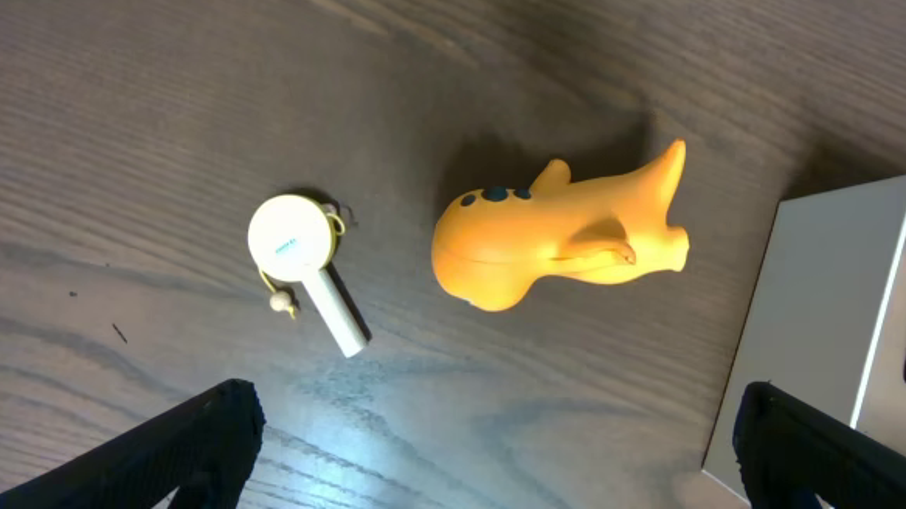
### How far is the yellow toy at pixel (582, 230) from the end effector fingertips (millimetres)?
Close to 172 mm.

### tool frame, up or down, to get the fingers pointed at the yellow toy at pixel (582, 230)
In the gripper's own frame, pointing straight at the yellow toy at pixel (582, 230) requires the gripper to move down.

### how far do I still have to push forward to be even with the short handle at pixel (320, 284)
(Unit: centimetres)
17.8 cm from the fingertips.

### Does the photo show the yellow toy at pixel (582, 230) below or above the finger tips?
The yellow toy at pixel (582, 230) appears above the finger tips in the photo.

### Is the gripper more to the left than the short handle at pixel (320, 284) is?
No

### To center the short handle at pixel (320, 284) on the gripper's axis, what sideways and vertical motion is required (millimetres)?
The gripper should go 99 mm left and 85 mm down.

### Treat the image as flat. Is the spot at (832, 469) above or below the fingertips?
In the image, the spot at (832, 469) is below the fingertips.

